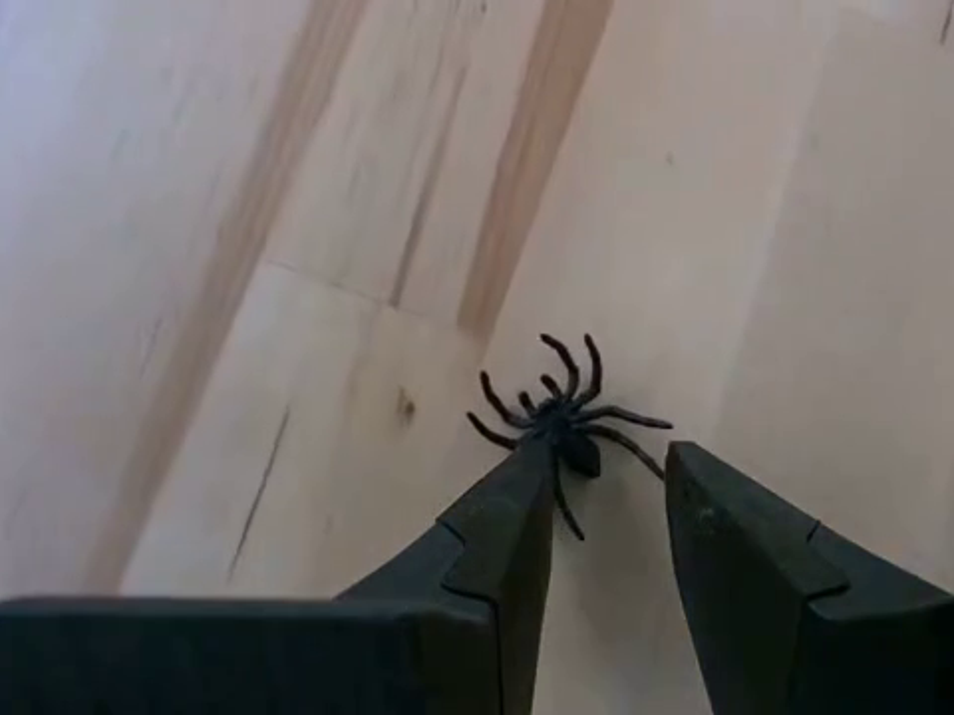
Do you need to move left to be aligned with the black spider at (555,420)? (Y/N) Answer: Y
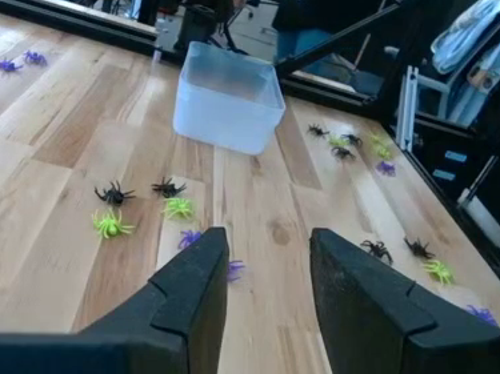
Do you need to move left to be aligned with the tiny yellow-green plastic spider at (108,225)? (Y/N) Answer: Y
